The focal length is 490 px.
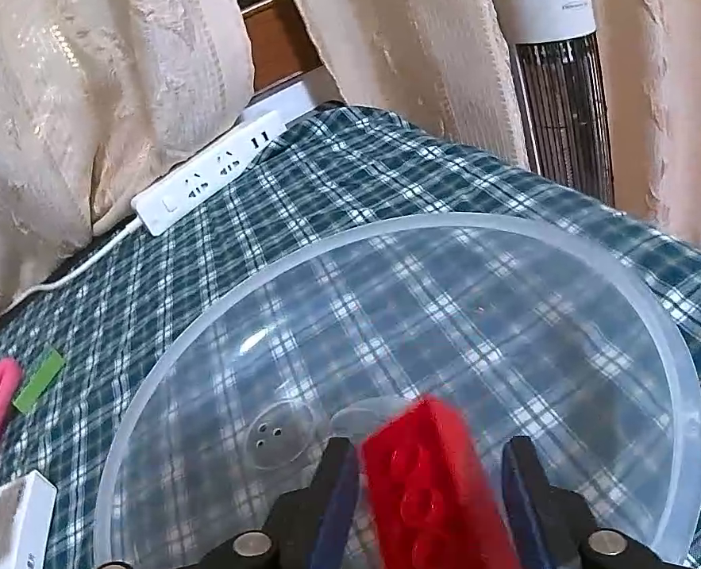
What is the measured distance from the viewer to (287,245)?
0.33 meters

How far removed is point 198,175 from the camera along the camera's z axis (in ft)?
1.60

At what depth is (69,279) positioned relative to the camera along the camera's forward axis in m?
0.48

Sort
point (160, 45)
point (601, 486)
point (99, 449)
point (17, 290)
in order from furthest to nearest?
point (17, 290), point (160, 45), point (99, 449), point (601, 486)

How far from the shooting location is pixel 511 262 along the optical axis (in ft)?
0.74

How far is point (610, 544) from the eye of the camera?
0.214 ft

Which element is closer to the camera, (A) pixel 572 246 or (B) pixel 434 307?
(A) pixel 572 246

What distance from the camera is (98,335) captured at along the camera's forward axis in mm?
366

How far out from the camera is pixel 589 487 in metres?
0.13

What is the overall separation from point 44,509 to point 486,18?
56.0cm

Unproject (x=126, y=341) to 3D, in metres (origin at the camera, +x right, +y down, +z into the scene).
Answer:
(-0.166, 0.038, 0.332)

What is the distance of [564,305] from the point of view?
193 millimetres

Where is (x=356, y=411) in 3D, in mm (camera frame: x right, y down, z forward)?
(2, 52, 198)

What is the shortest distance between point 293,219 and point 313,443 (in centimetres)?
20.6

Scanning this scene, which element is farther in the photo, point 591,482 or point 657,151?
point 657,151

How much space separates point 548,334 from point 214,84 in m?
0.40

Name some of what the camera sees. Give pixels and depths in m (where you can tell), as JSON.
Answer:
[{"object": "plastic brick", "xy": [443, 516]}, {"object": "clear round bowl", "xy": [657, 321]}, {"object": "tower fan", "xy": [558, 83], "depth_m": 0.533}]

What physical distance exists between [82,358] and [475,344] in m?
0.31
